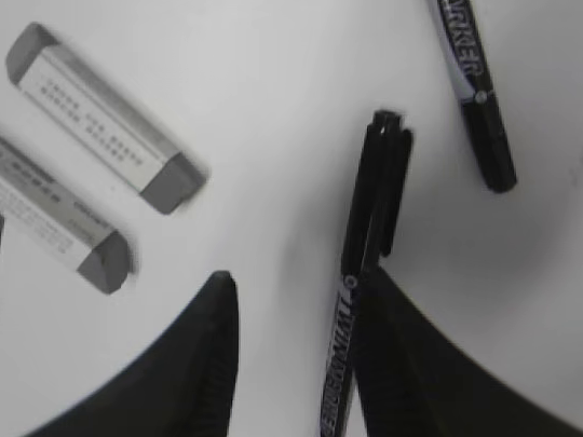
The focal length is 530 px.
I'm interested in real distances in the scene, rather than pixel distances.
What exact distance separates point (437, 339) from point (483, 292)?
0.086 metres

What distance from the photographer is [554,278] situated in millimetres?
162

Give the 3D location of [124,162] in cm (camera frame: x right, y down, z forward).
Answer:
(-4.7, -1.6, 15.2)

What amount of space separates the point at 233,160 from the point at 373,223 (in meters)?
0.046

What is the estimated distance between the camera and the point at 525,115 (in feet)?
0.478

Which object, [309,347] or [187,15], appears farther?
[309,347]

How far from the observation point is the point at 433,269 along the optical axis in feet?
0.542

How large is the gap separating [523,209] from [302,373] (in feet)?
0.295

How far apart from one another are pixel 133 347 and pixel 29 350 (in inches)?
1.52

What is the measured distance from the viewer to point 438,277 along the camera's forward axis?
16.6cm

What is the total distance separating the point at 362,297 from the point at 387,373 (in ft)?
0.067

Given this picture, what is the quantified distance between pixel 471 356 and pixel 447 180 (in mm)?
61

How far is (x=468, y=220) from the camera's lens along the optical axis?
15.8 centimetres

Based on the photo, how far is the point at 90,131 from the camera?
0.493 feet

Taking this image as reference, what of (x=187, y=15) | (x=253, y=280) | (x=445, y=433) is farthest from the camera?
(x=253, y=280)

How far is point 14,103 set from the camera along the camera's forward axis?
0.527 ft

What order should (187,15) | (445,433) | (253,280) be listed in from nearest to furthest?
(445,433) → (187,15) → (253,280)

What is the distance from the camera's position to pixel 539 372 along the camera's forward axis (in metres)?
0.174

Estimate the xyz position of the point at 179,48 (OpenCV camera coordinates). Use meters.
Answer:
(-0.032, -0.048, 0.150)

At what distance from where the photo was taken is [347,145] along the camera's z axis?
15.4 centimetres

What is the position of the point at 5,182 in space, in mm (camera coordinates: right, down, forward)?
(-81, -10, 154)

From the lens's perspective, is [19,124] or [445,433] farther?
[19,124]

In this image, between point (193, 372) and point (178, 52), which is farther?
point (178, 52)
